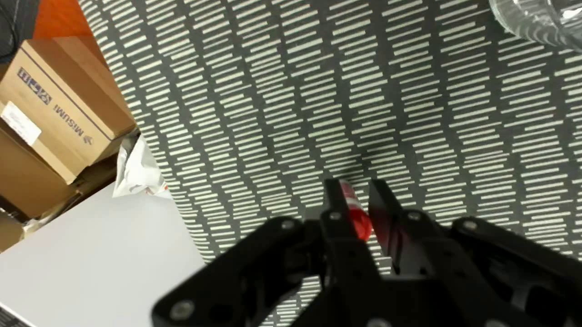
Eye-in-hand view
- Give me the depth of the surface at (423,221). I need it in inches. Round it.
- I'd say 5 inches.
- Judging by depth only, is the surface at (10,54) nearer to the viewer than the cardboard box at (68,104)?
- No
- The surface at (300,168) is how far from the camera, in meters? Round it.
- Somewhere near 0.29 meters.
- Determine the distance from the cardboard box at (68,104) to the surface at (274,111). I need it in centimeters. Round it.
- Looks like 73 centimeters.
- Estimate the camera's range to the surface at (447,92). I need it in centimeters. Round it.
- Looks like 24 centimeters.
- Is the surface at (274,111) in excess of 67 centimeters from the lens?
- No
